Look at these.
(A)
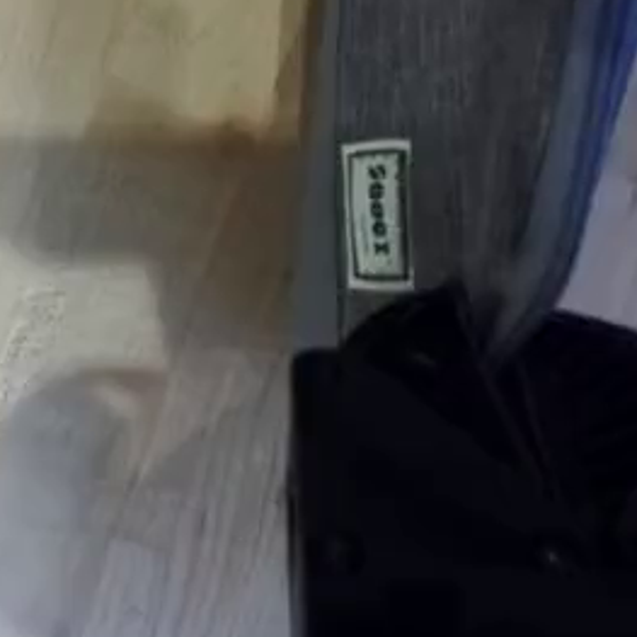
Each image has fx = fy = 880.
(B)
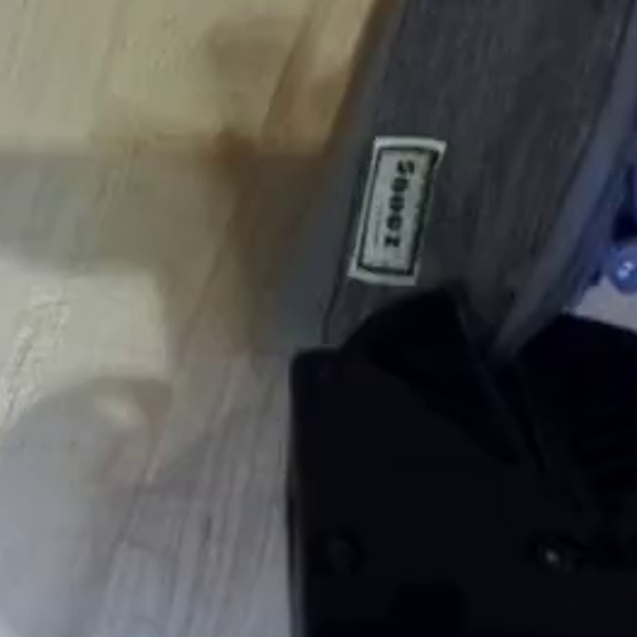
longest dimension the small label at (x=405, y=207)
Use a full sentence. The longest visible dimension of the small label at (x=405, y=207) is 3.5 cm.
